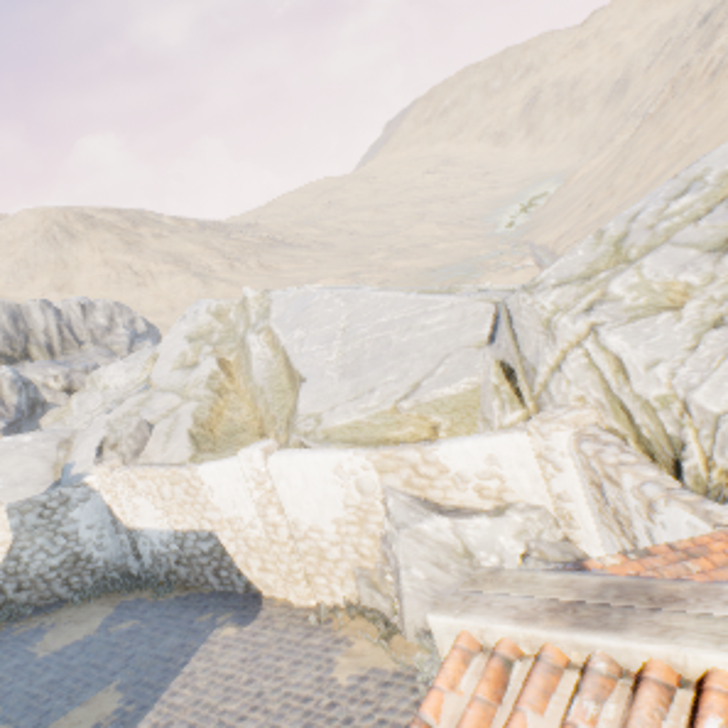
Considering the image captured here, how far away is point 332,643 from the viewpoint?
45.0 feet

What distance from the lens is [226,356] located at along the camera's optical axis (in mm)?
26396

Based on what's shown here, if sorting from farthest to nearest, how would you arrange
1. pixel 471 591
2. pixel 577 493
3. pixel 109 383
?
pixel 109 383 → pixel 577 493 → pixel 471 591

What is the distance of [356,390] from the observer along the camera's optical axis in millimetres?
18120

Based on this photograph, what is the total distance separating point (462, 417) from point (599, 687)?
13.0 metres

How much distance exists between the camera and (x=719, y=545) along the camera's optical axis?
4.61 meters

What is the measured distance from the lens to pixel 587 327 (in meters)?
12.0

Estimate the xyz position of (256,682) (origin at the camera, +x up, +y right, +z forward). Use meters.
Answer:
(-5.32, -1.88, 13.07)

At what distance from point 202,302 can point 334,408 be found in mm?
16247

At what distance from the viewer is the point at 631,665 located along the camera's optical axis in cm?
292

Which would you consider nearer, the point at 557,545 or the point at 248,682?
the point at 557,545

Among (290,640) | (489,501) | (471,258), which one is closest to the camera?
(489,501)

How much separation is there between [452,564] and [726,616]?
9.56 m

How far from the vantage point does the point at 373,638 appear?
1348cm

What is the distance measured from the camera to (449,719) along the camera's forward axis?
311 cm

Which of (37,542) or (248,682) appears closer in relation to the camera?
(248,682)

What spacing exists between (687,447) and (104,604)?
1461 centimetres

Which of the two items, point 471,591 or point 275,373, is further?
point 275,373

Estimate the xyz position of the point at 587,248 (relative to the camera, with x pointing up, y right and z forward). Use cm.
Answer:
(192, 352, 1410)

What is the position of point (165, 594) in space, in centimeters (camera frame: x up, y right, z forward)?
(-560, -487, 1848)

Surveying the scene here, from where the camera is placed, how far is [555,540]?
1122cm

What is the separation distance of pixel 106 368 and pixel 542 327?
81.4 ft

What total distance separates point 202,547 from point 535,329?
29.8 feet
